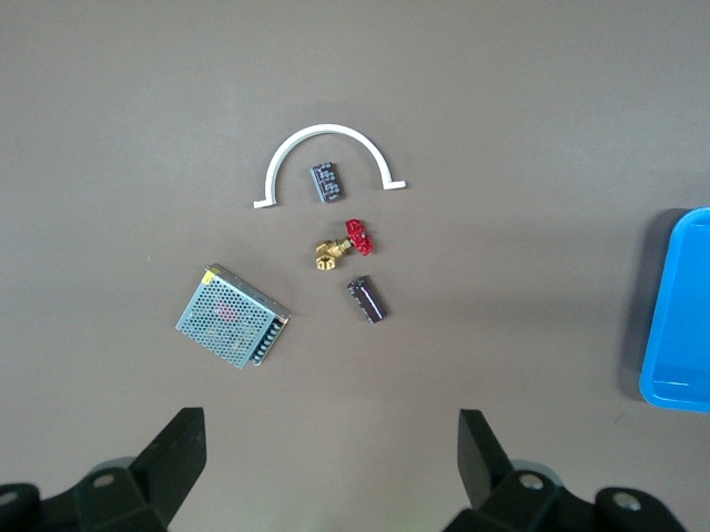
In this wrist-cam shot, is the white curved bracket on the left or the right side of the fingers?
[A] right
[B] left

B

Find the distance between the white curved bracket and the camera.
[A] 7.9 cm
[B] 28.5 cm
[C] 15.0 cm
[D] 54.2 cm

D

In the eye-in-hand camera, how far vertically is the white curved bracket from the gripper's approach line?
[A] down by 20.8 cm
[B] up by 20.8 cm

B

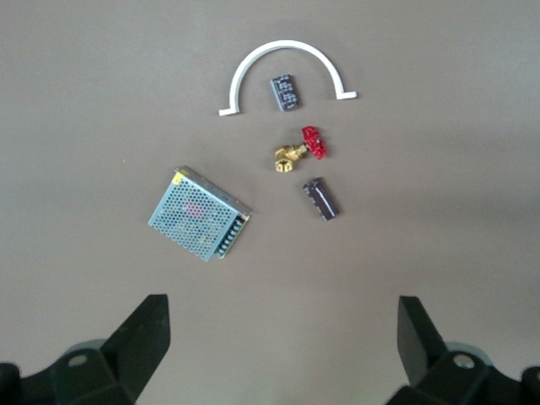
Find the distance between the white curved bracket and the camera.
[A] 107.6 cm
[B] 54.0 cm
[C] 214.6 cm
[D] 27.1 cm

B

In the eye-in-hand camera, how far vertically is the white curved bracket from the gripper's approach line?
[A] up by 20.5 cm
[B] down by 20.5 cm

A

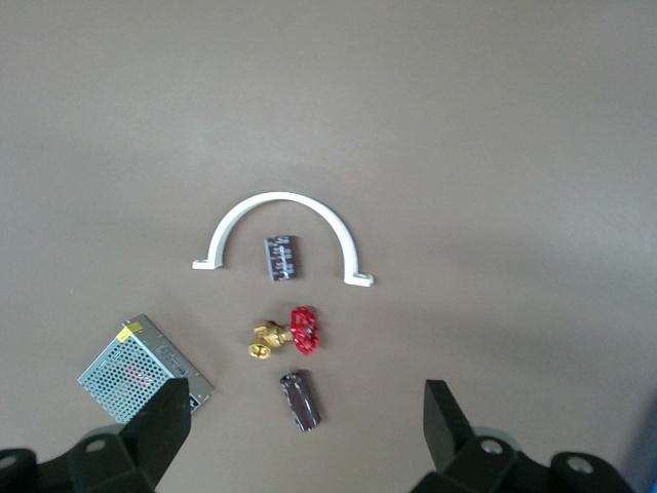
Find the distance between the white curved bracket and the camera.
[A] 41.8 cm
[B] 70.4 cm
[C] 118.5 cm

A

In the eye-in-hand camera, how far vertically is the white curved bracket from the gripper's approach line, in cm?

up by 1.2 cm

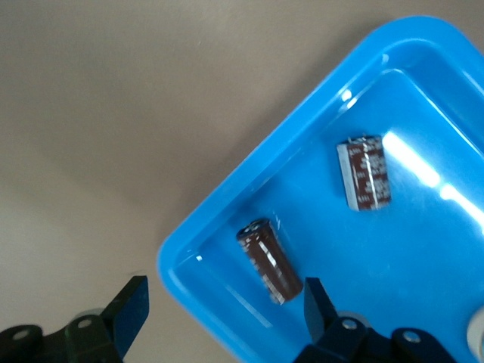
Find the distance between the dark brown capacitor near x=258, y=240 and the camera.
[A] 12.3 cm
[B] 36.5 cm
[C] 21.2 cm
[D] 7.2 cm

C

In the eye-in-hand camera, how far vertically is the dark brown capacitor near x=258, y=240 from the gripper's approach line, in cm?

up by 1.8 cm

